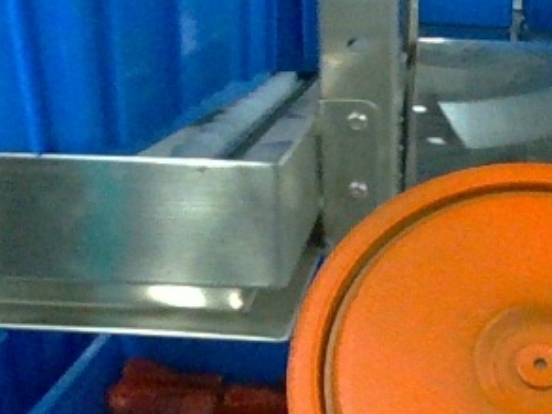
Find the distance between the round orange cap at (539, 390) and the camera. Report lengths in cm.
6.0 centimetres
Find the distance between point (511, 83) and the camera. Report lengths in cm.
94.0 centimetres
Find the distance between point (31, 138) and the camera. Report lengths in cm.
40.3 centimetres
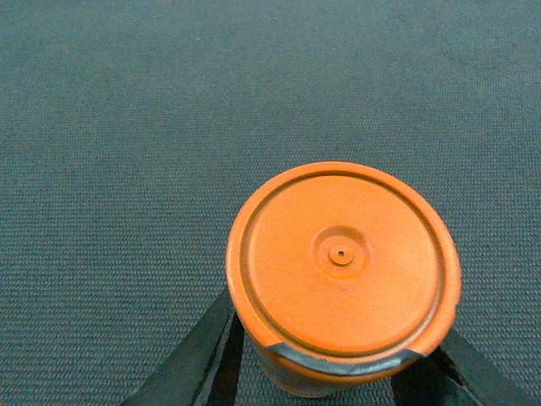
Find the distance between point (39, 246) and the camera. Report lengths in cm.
16.0 centimetres
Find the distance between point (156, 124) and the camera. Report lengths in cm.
20.5 centimetres
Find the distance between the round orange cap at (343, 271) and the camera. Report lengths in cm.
6.6 centimetres
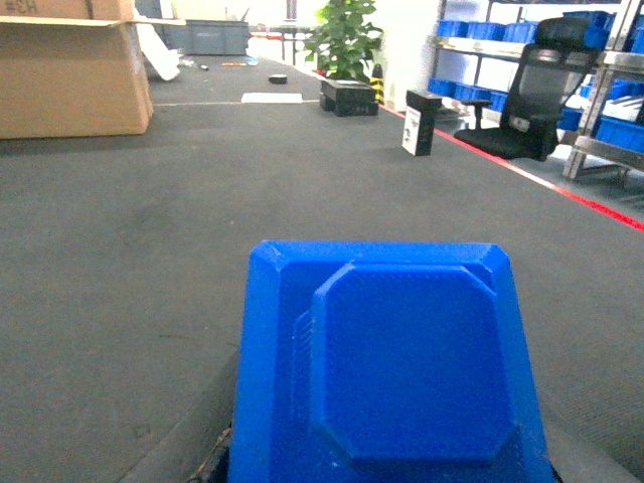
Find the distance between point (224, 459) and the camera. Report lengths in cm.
6.3 centimetres
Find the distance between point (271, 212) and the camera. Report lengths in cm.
65.8 centimetres
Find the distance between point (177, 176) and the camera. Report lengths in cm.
78.2 centimetres
